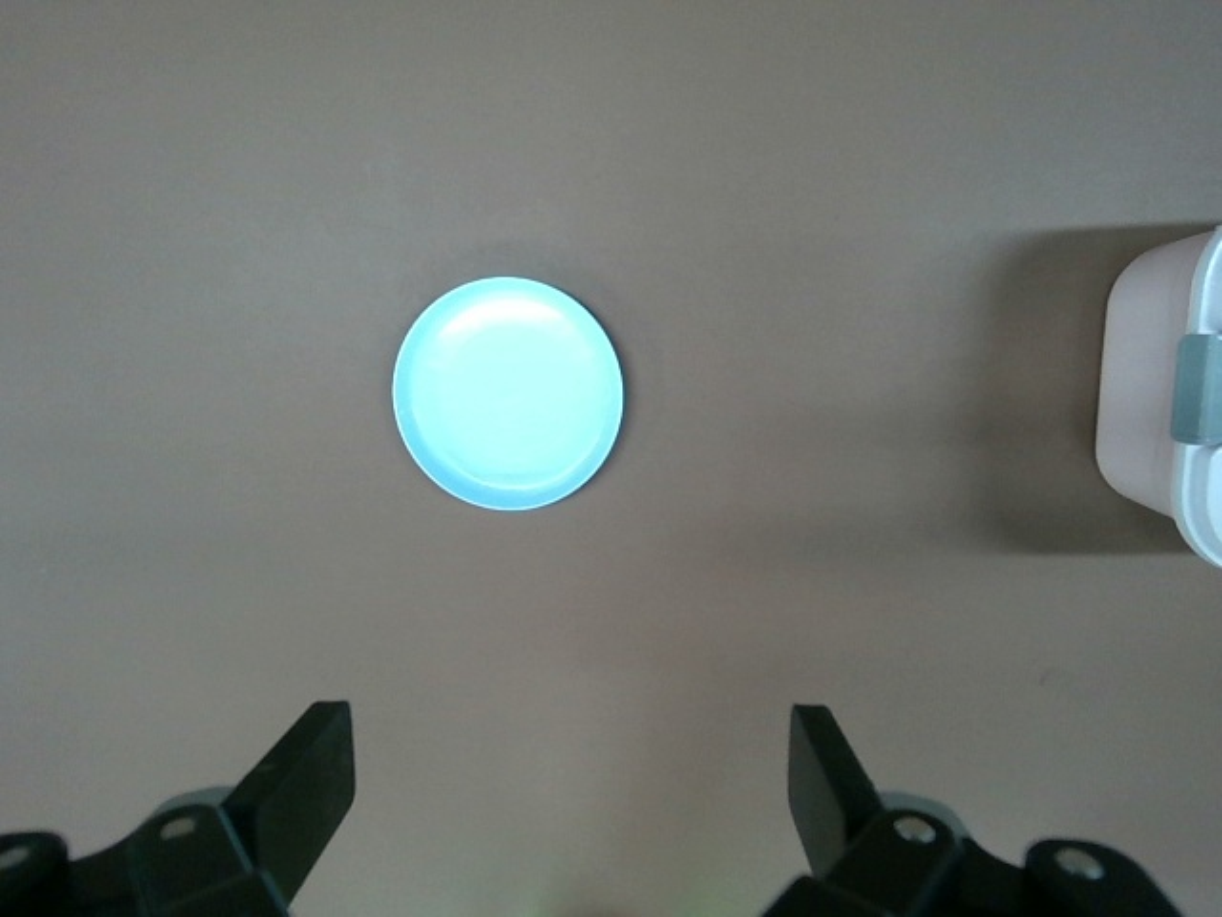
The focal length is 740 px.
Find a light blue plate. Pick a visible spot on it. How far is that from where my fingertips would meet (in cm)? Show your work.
Where the fingertips would meet: pixel (570, 746), depth ≈ 16.4 cm
Light blue plate: pixel (506, 390), depth ≈ 59.8 cm
Forward = object depth − fingertip depth = 59.8 − 16.4 = 43.4 cm
Right of the fingertips ≈ -7.8 cm
Down from the fingertips ≈ -12.4 cm
Total distance = √(forward² + right² + down²) = √(43.4² + (-7.8)² + (-12.4)²) = 45.8 cm
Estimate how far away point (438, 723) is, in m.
0.661
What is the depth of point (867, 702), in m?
0.636
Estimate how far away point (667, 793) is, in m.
0.662
